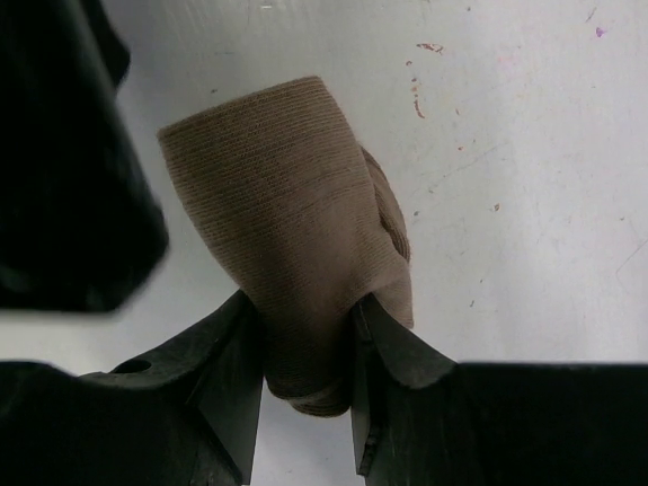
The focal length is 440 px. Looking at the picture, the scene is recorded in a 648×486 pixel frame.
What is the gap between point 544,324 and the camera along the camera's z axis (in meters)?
0.19

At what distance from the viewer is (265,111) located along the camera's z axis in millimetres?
103

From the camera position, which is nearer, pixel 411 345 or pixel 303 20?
pixel 411 345

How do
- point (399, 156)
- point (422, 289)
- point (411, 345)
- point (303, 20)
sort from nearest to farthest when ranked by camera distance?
point (411, 345) < point (303, 20) < point (399, 156) < point (422, 289)

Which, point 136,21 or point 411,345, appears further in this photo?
point 136,21

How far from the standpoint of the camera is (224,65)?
130 mm

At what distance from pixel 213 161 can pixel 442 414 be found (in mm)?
84

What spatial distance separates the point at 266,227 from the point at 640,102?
0.15 metres

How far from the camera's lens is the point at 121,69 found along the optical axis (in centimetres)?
12.5

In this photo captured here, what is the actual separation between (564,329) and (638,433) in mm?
181

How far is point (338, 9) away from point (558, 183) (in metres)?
0.10

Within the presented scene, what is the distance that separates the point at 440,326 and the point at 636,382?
0.486 feet

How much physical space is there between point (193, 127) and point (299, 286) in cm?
4.5

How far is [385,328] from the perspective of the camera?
0.323 feet

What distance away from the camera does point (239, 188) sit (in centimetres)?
10.4

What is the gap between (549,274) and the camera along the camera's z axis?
0.588ft

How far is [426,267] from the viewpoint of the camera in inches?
6.61

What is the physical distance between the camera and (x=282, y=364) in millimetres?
116

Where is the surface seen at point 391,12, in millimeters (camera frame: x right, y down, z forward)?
(21, -71, 133)

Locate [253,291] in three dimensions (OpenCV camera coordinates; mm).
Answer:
(-18, 12, 111)

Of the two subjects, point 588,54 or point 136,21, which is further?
point 588,54

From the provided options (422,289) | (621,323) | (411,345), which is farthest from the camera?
(621,323)

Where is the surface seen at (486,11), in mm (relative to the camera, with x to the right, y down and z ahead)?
(52, -74, 138)
